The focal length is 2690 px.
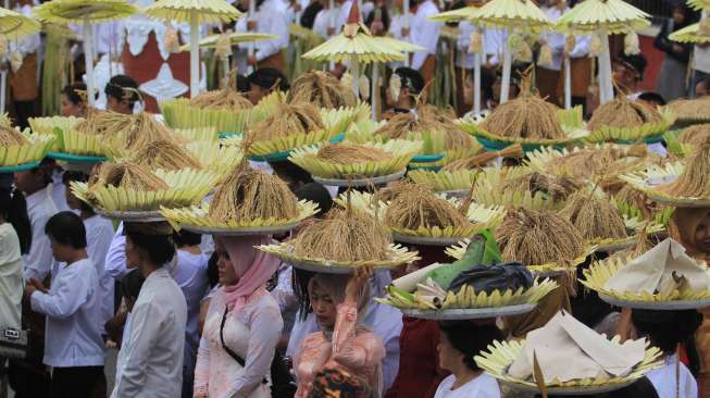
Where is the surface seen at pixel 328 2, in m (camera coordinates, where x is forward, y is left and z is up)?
(30.52, 0.30, 2.23)

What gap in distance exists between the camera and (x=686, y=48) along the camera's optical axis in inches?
1043

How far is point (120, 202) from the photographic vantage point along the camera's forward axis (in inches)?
463

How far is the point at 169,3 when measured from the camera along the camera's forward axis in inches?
730

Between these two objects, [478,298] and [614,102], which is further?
[614,102]

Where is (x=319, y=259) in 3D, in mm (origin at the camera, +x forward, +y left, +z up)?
(10320, 138, -231)

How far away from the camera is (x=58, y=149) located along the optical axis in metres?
15.7

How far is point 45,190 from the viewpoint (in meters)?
17.0

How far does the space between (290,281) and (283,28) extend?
1749 centimetres

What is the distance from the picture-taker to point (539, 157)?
1514 cm

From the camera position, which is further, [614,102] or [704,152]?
[614,102]

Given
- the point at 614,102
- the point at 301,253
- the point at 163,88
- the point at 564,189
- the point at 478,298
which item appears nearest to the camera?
the point at 478,298

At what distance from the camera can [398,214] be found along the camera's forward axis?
11516 mm

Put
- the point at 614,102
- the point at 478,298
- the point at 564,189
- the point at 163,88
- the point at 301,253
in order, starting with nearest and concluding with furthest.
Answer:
the point at 478,298 → the point at 301,253 → the point at 564,189 → the point at 614,102 → the point at 163,88

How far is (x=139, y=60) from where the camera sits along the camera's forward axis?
27.3 metres

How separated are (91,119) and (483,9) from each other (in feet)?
12.4

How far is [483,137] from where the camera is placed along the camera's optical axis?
16368 mm

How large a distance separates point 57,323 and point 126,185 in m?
2.69

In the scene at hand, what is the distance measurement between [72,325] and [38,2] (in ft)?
51.0

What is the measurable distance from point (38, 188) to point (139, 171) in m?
4.94

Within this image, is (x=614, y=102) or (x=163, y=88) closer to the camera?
(x=614, y=102)

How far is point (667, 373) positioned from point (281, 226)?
2.42 m

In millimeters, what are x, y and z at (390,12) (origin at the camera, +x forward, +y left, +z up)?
(29923, -399, 2074)
